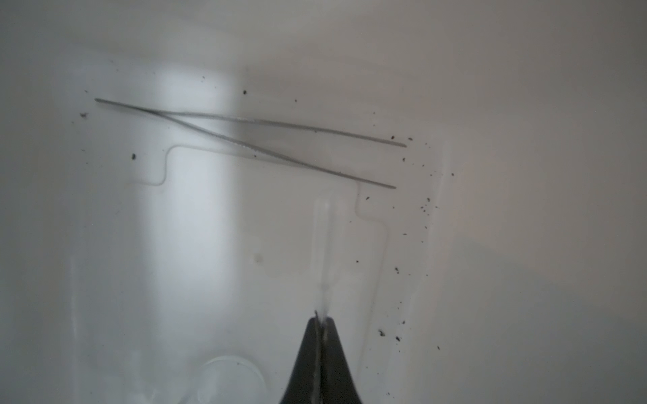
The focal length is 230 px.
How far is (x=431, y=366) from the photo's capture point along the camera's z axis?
14.3 centimetres

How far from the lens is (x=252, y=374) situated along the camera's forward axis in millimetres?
136

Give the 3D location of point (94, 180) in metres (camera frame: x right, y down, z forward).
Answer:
(-0.110, -0.010, 0.109)

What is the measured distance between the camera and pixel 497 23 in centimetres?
10.8

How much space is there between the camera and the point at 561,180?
0.125 metres

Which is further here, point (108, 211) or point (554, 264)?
point (554, 264)

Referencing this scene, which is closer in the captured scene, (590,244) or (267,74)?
(267,74)

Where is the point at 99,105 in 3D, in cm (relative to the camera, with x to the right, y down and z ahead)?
(-10.2, -4.1, 10.3)

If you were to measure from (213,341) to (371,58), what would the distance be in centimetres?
16.4

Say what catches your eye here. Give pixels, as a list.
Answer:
- slim clear tube (322,251)

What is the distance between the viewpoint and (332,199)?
4.65 inches

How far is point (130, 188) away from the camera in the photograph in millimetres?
111

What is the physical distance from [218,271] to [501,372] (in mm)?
188

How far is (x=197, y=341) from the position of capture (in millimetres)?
129

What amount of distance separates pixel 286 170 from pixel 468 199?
9.9 centimetres

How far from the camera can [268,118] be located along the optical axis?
10.9cm

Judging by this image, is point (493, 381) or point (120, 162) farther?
point (493, 381)

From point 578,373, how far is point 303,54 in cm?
25.2
